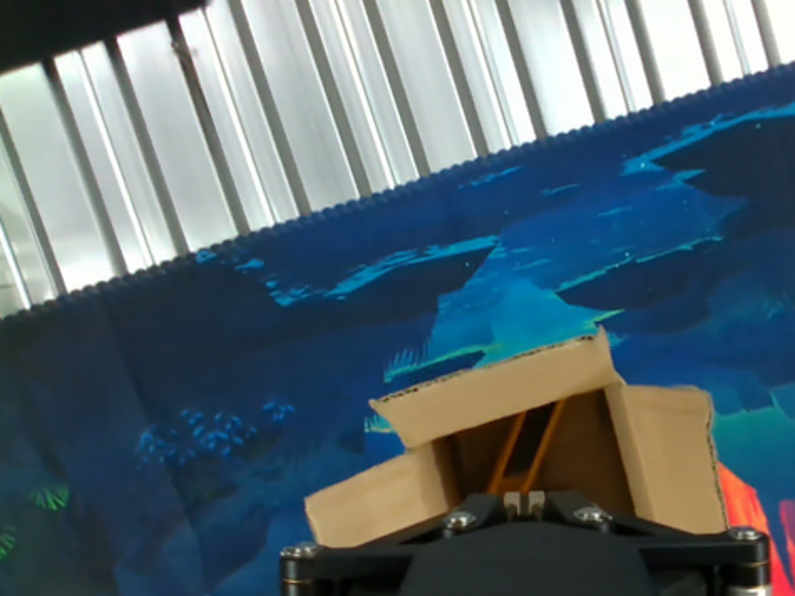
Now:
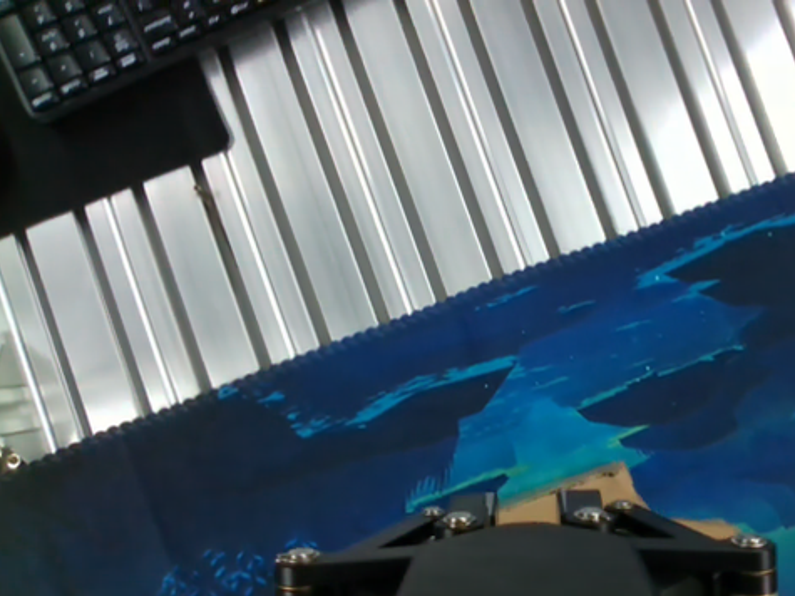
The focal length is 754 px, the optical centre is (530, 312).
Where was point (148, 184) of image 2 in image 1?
[121, 39]
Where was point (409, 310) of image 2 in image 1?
[391, 185]
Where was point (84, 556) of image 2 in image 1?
[62, 413]
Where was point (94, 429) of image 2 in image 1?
[69, 287]
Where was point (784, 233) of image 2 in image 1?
[771, 125]
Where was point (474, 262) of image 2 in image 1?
[459, 139]
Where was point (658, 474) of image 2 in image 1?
[632, 355]
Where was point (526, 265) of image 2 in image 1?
[512, 144]
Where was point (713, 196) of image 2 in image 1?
[706, 84]
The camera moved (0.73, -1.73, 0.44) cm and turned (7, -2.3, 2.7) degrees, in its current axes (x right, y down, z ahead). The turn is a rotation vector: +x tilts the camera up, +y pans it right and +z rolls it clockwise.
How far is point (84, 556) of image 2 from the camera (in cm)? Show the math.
Same point in image 1: (62, 413)
Lens distortion: small
Without the rotation = (62, 413) rotated by (-7, 2.3, -2.7) degrees = (99, 527)
Shift in y = 527 − 556 = -29 px
Pixels from centre = 527 − 312 = 215 px
Depth = (focal length × move down − pixels from centre × move ahead) ÷ shift = (754 × (-1.73) − 215 × 0.44) ÷ (-29) = (-1304.42 − 94.6) ÷ (-29) = -1399.02 ÷ (-29) = 48.2 cm
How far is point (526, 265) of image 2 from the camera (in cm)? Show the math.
Same point in image 1: (512, 144)
Lens distortion: small
Without the rotation = (512, 144) rotated by (-7, 2.3, -2.7) degrees = (537, 239)
Shift in y = 239 − 265 = -26 px
Pixels from centre = 239 − 312 = -73 px
Depth = (focal length × move down − pixels from centre × move ahead) ÷ shift = (754 × (-1.73) − (-73) × 0.44) ÷ (-26) = (-1304.42 − (-32.12)) ÷ (-26) = -1272.3 ÷ (-26) = 48.9 cm
